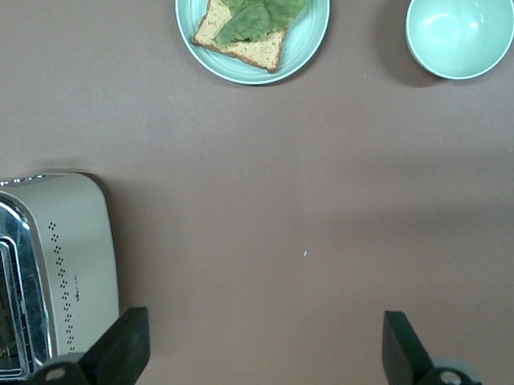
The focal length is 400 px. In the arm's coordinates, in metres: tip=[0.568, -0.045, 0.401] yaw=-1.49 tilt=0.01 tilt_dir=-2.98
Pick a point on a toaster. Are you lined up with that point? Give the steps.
Toaster: pixel (38, 275)
Where the gripper would land: (284, 199)
Error right in the image ~ -0.247 m
Error up in the image ~ -0.050 m
Image right, in the arm's axes = (cos(yaw), sin(yaw)) = (cos(-1.49), sin(-1.49)) = (0.081, -0.997)
Image up, in the arm's axes = (-sin(yaw), cos(yaw)) = (0.997, 0.081)
Move = error right * image right + error up * image up = -0.247 * (0.081, -0.997) + (-0.050) * (0.997, 0.081) = (-0.070, 0.242) m
Target = tip + move = (0.568, -0.045) + (-0.070, 0.242) = (0.498, 0.197) m
Distance to move = sqrt((-0.070)**2 + 0.242**2) = 0.252 m
Lined up (within 0.02 m)? 0.252 >= 0.02, so no
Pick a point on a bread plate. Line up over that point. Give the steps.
Bread plate: pixel (307, 30)
Where the gripper would land: (284, 199)
Error right in the image ~ 0.035 m
Error up in the image ~ 0.228 m
Image right, in the arm's axes = (cos(yaw), sin(yaw)) = (cos(-1.49), sin(-1.49)) = (0.081, -0.997)
Image up, in the arm's axes = (-sin(yaw), cos(yaw)) = (0.997, 0.081)
Move = error right * image right + error up * image up = 0.035 * (0.081, -0.997) + 0.228 * (0.997, 0.081) = (0.230, -0.016) m
Target = tip + move = (0.568, -0.045) + (0.230, -0.016) = (0.798, -0.061) m
Distance to move = sqrt(0.230**2 + (-0.016)**2) = 0.231 m
Lined up before the move (within 0.02 m)? 0.231 >= 0.02, so no
